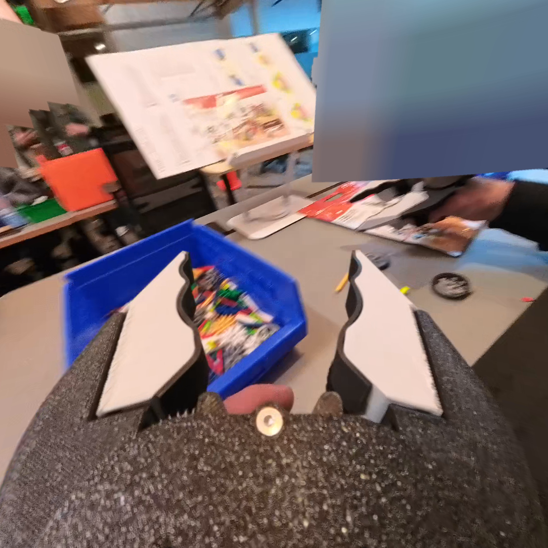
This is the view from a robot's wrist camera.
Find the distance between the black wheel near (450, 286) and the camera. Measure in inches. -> 13.0 in.
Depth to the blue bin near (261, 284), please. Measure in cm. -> 30.9 cm.
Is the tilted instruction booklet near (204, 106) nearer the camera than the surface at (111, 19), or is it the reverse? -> The tilted instruction booklet near (204, 106).
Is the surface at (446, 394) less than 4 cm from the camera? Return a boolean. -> False
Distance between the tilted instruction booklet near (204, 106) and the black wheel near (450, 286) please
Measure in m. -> 0.556 m.
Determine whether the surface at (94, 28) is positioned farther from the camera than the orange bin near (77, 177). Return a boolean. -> True
